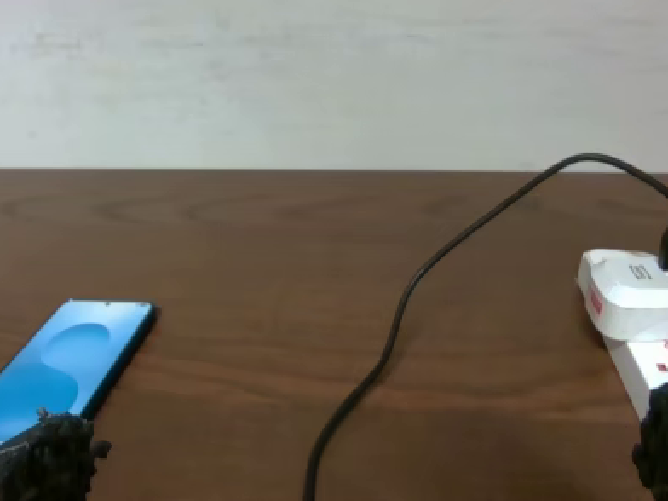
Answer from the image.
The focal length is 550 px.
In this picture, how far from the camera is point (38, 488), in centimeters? 8.1 cm.
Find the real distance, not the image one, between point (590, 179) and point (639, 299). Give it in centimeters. 29.8 cm.
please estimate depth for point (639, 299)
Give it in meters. 0.308 m.
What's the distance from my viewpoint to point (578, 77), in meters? 0.538 m.
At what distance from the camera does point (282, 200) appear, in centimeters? 56.6 cm.
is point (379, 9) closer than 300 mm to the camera No.
